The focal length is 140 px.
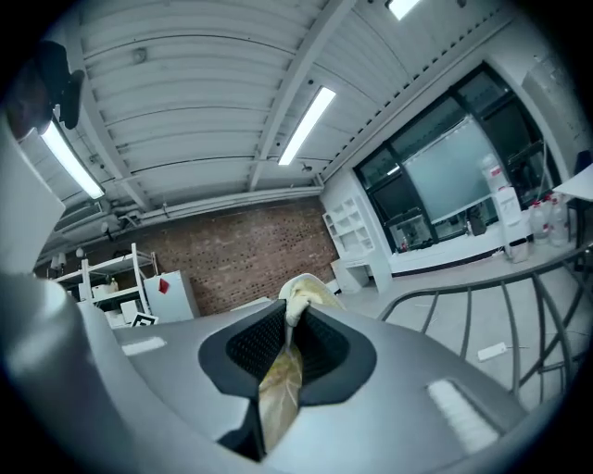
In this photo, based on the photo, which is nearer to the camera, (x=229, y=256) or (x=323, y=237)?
(x=229, y=256)

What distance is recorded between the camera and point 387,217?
8.699 ft

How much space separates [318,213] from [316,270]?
1.440 m

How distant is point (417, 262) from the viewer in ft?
6.540

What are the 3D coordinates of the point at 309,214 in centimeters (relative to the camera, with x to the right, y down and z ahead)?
(38.2, -44.9, 338.1)

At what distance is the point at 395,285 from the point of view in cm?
209.3

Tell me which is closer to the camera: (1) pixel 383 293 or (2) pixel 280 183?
(1) pixel 383 293

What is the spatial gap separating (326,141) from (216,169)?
195.9 centimetres

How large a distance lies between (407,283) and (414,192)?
1.635 m

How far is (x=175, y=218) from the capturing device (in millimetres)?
1918

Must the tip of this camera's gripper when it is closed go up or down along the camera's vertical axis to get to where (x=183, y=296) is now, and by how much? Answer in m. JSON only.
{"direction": "down", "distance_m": 0.724}

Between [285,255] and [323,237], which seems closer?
[285,255]

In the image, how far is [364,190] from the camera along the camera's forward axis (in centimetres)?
286.1

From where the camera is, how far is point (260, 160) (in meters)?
1.901

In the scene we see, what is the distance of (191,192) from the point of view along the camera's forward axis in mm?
2093

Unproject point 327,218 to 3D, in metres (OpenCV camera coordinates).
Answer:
(0.803, -0.353, 3.306)

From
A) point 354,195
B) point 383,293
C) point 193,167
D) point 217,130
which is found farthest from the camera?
point 354,195

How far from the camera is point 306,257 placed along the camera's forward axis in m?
2.951

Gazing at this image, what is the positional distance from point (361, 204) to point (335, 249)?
128.7 centimetres

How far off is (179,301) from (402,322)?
2604 millimetres

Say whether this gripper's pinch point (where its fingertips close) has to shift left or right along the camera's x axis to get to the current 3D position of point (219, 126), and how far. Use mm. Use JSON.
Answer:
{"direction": "left", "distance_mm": 872}

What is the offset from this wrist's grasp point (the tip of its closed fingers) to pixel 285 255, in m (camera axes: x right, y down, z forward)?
(-0.164, 0.400, 2.664)

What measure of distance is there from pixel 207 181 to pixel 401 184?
3.558 metres

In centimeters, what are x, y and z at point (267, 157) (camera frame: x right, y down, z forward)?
(-45.1, -125.3, 215.2)

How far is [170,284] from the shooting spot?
129.8 cm

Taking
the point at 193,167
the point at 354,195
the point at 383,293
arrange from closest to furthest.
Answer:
1. the point at 193,167
2. the point at 383,293
3. the point at 354,195

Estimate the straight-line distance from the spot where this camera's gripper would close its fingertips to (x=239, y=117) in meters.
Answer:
1.931
